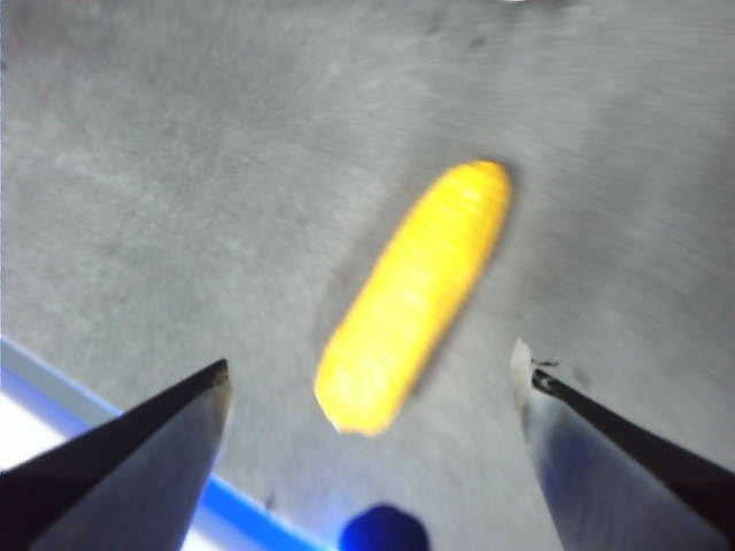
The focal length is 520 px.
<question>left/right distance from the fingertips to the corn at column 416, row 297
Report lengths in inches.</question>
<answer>0.7 in right</answer>
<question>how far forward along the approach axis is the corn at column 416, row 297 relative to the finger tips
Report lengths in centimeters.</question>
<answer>9.0 cm</answer>
